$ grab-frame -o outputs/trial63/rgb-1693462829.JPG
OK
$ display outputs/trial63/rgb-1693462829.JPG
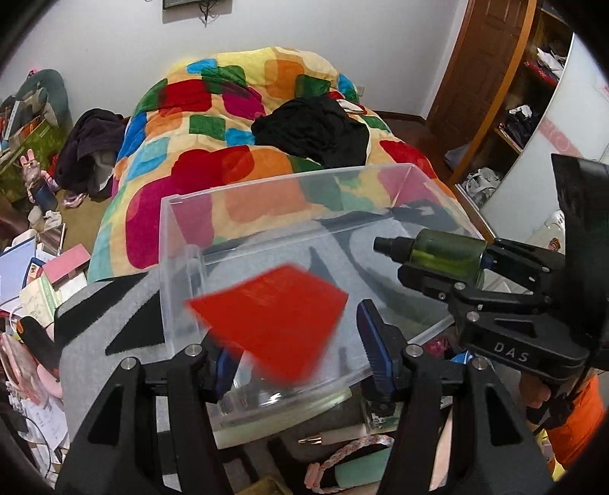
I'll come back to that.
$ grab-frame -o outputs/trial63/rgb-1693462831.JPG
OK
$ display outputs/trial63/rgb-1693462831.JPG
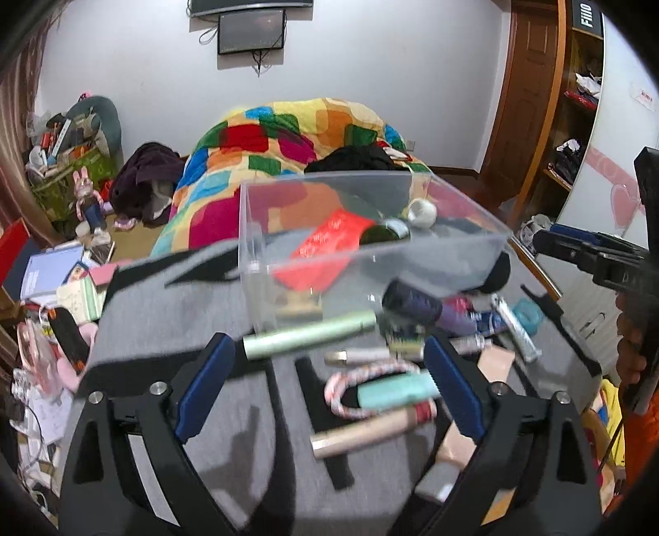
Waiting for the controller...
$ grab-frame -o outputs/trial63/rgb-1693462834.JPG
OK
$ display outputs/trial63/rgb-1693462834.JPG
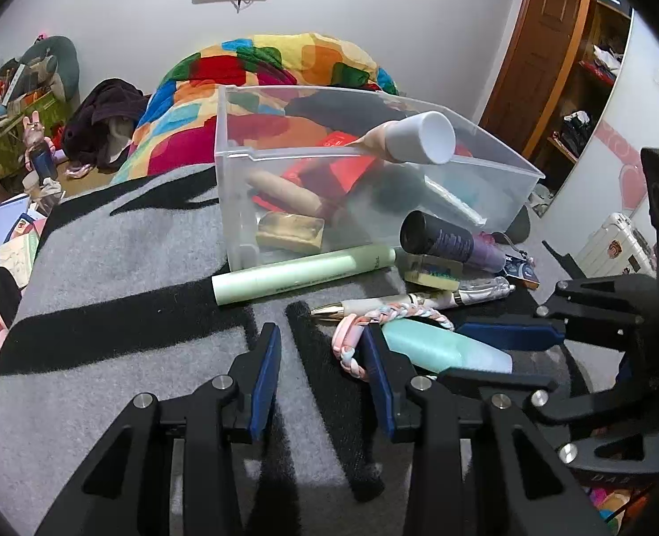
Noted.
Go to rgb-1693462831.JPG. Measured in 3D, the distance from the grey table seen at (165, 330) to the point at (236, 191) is 38.6 centimeters.
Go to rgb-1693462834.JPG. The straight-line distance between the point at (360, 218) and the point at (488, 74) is 257.2 centimeters.
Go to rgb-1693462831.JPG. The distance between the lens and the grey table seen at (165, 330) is 18.3 centimeters.
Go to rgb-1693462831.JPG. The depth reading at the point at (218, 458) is 11.3 centimeters.
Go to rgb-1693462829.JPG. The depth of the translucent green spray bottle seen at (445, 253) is 15.3 centimeters.
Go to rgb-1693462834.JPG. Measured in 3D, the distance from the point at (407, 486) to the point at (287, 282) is 11.5 centimeters.
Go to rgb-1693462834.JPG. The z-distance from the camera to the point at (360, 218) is 14.8 centimeters.
